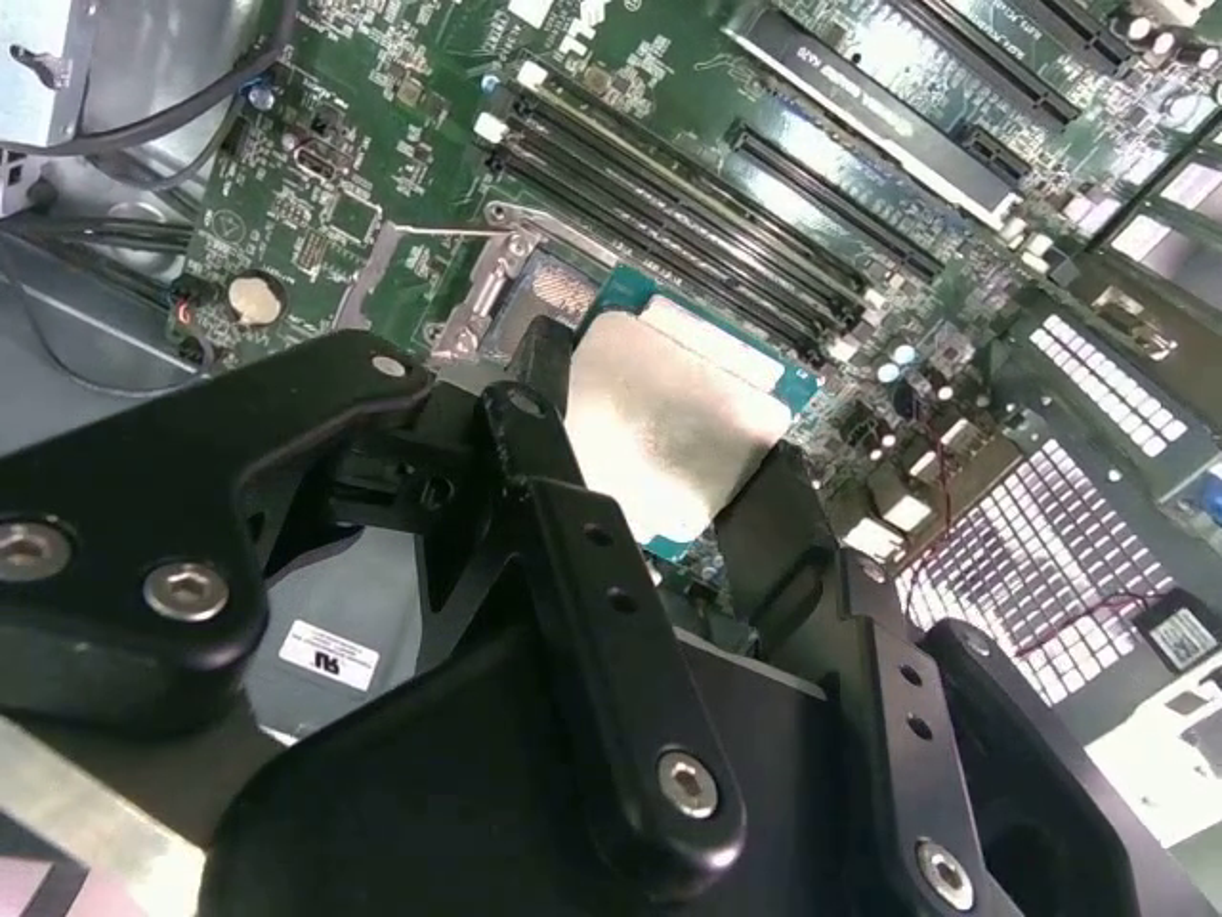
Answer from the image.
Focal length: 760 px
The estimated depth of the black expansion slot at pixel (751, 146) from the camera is 10.1 inches.
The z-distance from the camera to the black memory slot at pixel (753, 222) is 10.8 inches.
